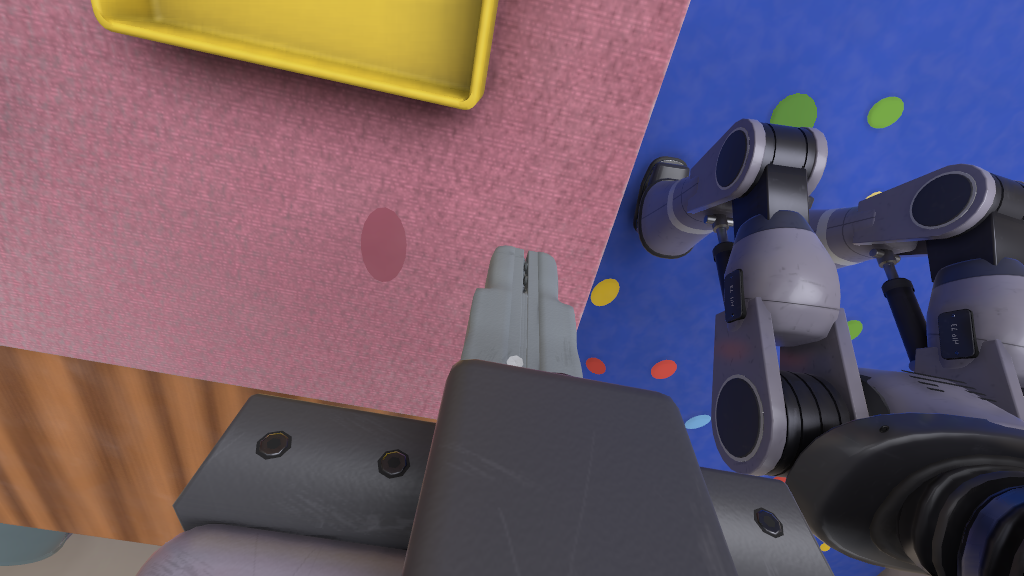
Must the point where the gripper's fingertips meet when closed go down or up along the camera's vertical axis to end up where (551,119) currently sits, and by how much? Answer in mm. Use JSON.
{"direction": "up", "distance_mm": 83}

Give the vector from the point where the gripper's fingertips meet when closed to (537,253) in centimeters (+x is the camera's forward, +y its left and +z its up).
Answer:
(-0.9, -0.7, 0.9)

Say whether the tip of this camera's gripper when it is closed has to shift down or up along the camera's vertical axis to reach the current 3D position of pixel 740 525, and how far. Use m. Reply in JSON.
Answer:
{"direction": "down", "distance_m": 0.040}

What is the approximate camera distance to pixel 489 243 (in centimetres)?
25.3

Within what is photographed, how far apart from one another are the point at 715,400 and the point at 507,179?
1.536 feet

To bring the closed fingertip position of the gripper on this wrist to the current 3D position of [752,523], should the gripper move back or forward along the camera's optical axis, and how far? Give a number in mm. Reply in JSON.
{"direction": "back", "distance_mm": 89}

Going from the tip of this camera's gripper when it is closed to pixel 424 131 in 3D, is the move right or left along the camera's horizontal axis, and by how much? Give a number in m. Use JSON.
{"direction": "left", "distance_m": 0.048}

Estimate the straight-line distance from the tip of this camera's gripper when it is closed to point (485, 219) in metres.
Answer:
0.097

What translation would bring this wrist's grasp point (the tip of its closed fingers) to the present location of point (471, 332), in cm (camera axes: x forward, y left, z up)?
(-5.0, 1.3, -1.4)

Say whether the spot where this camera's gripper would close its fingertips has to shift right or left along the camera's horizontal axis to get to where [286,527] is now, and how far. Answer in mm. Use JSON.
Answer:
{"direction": "left", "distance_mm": 32}

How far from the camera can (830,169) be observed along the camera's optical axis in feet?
3.236

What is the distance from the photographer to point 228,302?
0.281 metres

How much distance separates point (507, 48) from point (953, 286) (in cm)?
72.2

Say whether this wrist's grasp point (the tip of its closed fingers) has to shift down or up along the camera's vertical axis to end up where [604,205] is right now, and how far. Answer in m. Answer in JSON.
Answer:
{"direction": "up", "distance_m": 0.044}

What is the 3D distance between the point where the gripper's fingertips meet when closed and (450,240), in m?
0.106

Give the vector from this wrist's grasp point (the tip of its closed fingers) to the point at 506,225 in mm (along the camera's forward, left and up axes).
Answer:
(89, 5, 34)

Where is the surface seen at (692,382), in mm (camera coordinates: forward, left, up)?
(1318, -556, -291)

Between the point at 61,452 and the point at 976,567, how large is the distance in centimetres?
76.7

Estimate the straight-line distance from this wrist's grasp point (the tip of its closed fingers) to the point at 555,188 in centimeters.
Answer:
9.6

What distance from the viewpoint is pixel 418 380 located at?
309 mm
